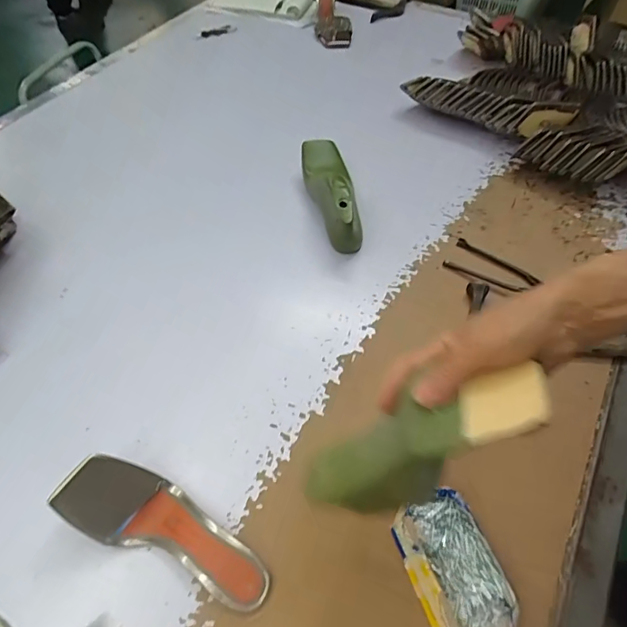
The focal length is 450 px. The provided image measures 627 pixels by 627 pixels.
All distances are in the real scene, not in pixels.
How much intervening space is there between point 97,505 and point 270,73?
1.069m

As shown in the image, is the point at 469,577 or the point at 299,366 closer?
the point at 469,577

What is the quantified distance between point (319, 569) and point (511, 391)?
0.280 meters

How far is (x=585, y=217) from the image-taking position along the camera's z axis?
67.9 centimetres

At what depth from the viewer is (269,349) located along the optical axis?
1.908ft

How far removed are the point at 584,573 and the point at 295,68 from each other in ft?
3.830

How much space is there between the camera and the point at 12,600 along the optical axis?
1.380 ft

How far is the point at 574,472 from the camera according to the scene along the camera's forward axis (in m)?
0.477

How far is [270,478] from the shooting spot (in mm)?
480

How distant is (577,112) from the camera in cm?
70.9

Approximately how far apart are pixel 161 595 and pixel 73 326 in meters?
0.354

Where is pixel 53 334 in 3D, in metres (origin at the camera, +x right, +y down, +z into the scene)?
(-0.344, 0.027, 0.590)

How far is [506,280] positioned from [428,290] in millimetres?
106

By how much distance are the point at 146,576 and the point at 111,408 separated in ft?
0.623

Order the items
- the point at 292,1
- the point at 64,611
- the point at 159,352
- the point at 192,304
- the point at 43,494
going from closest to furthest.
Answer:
the point at 64,611, the point at 43,494, the point at 159,352, the point at 192,304, the point at 292,1

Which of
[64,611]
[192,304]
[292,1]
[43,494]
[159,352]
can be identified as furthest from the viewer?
[292,1]

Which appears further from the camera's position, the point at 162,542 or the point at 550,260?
the point at 550,260

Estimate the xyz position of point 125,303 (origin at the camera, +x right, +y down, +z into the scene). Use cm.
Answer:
(-26.6, -1.4, 63.1)

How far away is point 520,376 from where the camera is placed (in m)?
0.297

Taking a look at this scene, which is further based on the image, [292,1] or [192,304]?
[292,1]

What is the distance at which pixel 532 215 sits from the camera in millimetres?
694

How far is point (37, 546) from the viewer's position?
445 mm

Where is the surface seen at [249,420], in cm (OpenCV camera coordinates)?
(-7.5, 12.6, 52.0)
